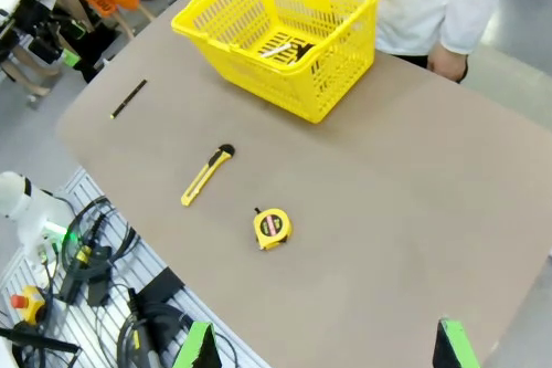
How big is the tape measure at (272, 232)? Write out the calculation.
True size ≈ 6.4 cm
Edges: (272, 209), (272, 248)
Apparent size = 248 − 209 = 39 px
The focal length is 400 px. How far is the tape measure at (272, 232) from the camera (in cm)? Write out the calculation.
Depth = focal length × true size / apparent size = 400 × 6.4 / 39 = 65.6 cm
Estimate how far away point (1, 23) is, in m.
0.467
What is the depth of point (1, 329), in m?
0.526
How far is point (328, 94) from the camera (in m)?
0.690
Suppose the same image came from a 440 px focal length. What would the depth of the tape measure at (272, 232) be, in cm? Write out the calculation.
Depth = focal length × true size / apparent size = 440 × 6.4 / 39 = 72.2 cm
